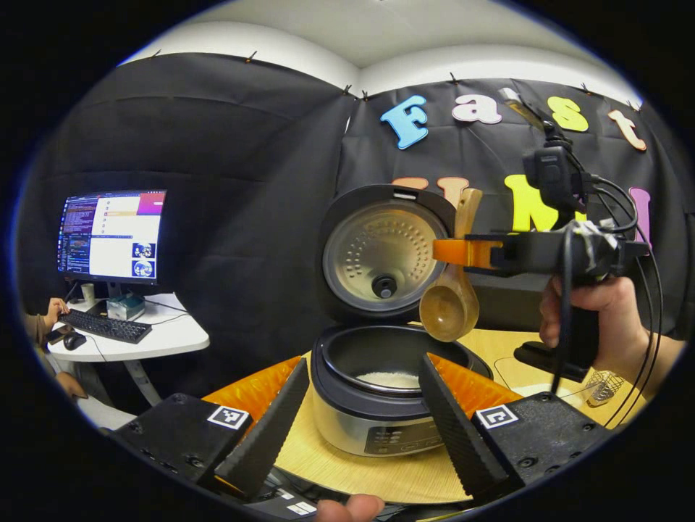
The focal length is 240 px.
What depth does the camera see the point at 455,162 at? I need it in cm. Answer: Its depth is about 74.3 cm.
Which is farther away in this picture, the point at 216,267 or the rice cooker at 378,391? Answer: The point at 216,267, by depth.
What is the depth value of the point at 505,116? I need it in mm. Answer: That's 578 mm.
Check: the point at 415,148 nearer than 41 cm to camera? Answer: No.
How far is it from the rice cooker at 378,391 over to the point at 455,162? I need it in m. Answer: About 0.894 m, straight-line.
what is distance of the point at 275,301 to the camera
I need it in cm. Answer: Maybe 93.1 cm.
